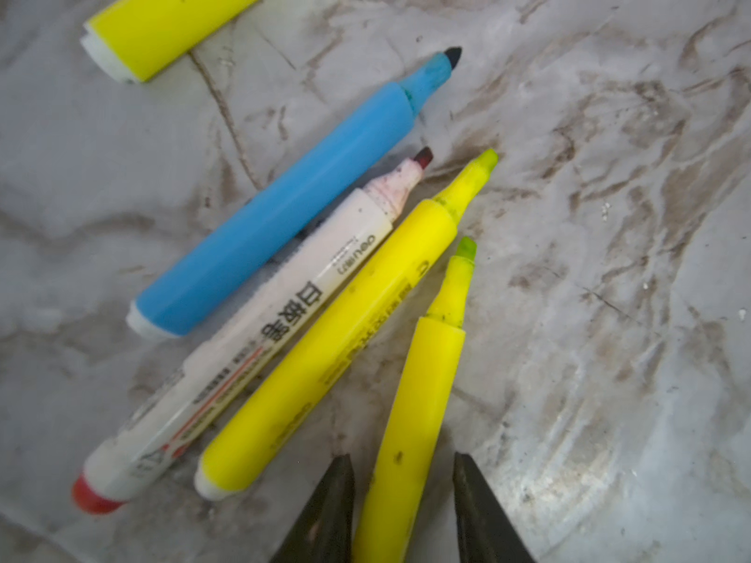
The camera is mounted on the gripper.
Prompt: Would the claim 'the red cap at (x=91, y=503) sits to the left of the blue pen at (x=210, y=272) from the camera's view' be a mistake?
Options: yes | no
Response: no

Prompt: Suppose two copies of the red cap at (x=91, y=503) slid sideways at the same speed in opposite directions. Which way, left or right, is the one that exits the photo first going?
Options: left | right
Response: left

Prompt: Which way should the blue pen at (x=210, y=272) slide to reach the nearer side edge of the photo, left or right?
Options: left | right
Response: left

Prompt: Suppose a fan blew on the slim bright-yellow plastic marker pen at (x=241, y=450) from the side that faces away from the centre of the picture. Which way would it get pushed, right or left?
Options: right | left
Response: right

